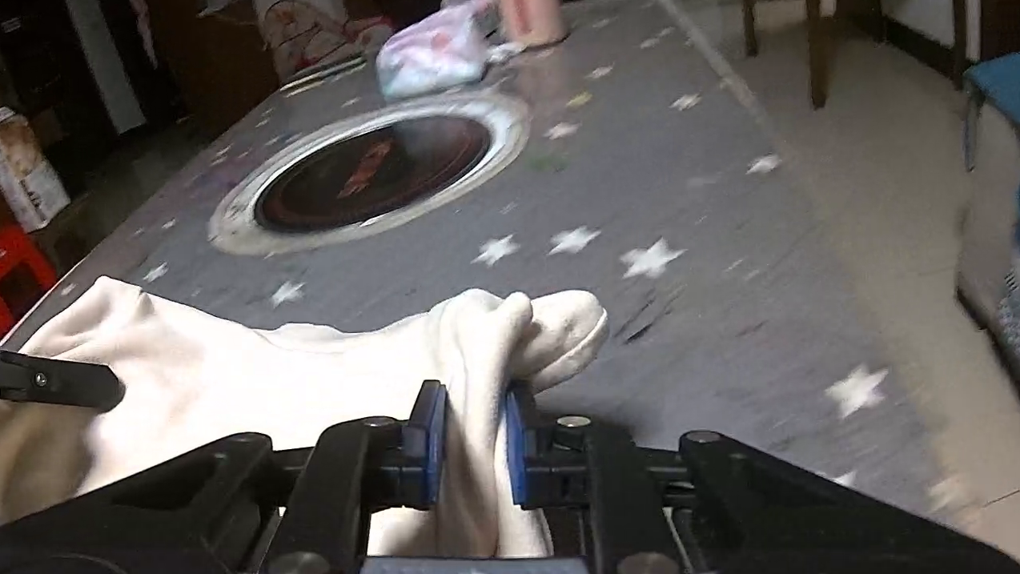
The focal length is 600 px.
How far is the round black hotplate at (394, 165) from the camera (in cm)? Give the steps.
True size ≈ 23.4 cm
Endpoints: (253, 213), (490, 134)
Size in pixels = √((490 - 253)² + (213 - 134)²) = 250 px
Depth = focal length × true size / size in pixels = 600 × 23.4 / 250 = 56.2 cm
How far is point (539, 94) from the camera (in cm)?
59.5
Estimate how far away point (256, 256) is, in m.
0.443
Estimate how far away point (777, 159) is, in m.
0.363
